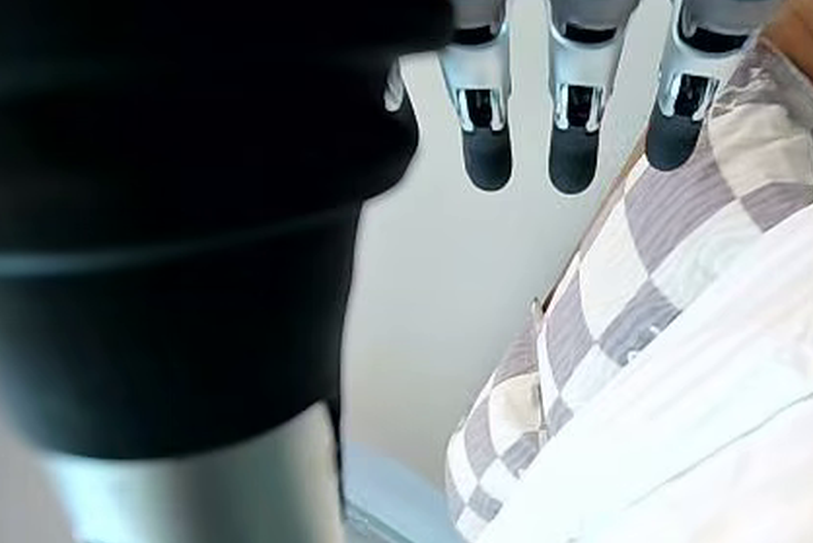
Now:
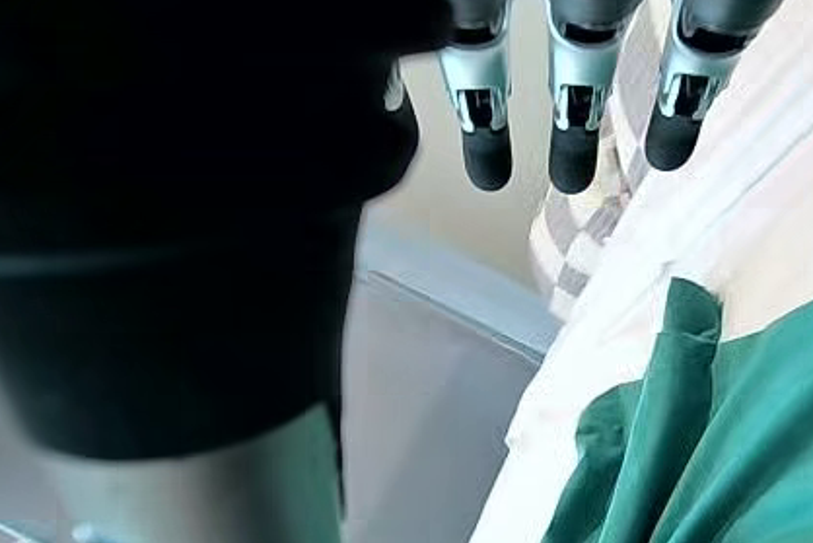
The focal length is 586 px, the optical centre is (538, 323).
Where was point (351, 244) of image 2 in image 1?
on the gripper
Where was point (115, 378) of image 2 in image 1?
on the gripper
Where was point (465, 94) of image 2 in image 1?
on the gripper
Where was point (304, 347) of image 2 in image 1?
on the gripper
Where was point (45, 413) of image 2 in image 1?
on the gripper
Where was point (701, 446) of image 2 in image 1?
out of view
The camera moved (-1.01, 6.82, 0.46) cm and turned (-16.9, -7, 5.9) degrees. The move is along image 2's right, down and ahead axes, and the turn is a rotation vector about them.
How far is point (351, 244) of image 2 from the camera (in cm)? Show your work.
Same point in image 1: it moves with the camera, so can't triangulate
Estimated depth ≈ 6.3 cm
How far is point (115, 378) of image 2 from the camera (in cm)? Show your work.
Same point in image 1: it moves with the camera, so can't triangulate
Estimated depth ≈ 5.6 cm
